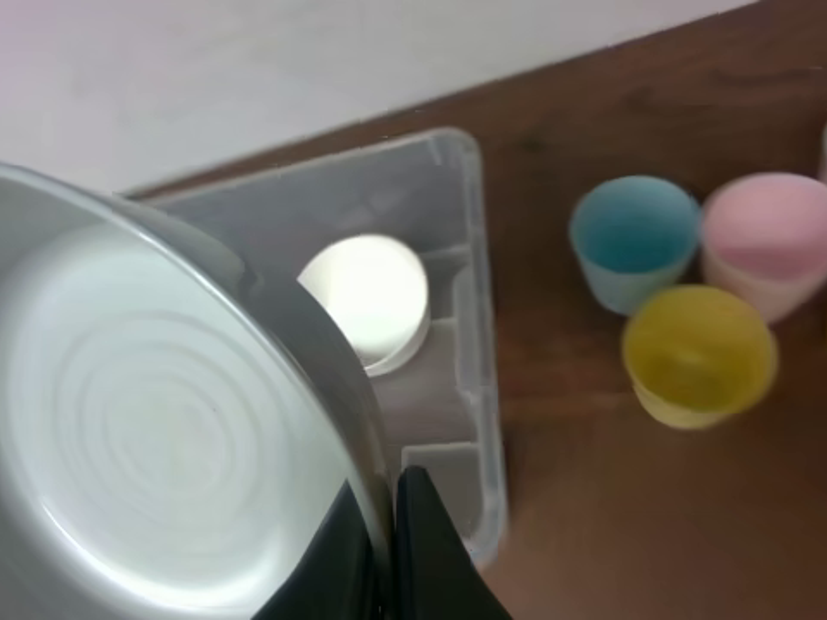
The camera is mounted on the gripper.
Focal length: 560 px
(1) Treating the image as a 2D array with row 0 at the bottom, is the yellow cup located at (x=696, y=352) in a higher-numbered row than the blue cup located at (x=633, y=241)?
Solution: No.
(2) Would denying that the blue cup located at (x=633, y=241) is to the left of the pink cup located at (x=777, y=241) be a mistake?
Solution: Yes.
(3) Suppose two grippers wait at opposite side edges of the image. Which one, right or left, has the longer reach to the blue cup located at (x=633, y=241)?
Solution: Left.
